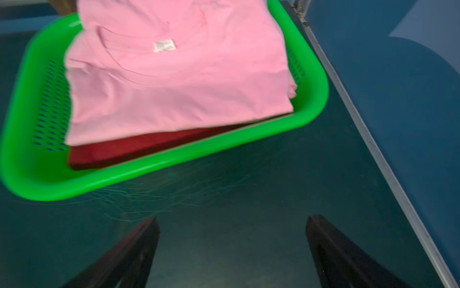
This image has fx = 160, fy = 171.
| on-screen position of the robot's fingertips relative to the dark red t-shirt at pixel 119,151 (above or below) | Below |
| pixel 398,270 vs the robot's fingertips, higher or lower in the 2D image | Lower |
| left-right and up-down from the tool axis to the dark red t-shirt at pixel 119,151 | Left by 6.1 inches, down by 1.0 inches |
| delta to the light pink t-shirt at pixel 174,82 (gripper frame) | Left by 3.5 inches, up by 2.0 inches, forward by 7.9 inches |
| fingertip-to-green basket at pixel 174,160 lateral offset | Left by 2.5 inches |
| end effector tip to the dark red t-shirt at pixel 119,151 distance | 8.0 inches |
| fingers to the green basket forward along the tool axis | 3.6 inches |
